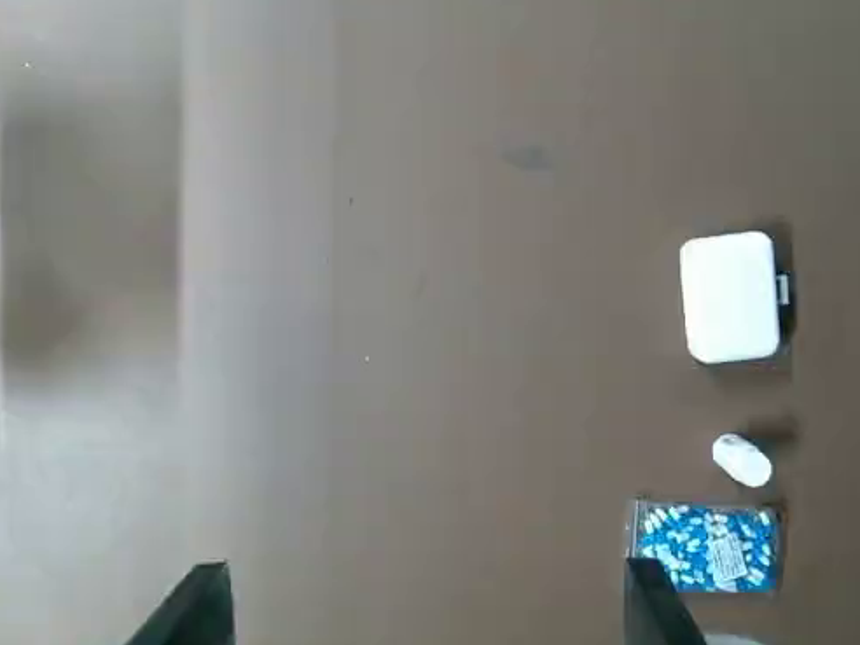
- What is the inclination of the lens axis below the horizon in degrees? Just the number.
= 84
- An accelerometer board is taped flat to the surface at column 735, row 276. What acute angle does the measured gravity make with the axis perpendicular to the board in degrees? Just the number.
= 8
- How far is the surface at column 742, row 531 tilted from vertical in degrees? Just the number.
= 84
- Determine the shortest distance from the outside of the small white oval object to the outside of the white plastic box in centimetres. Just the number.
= 7
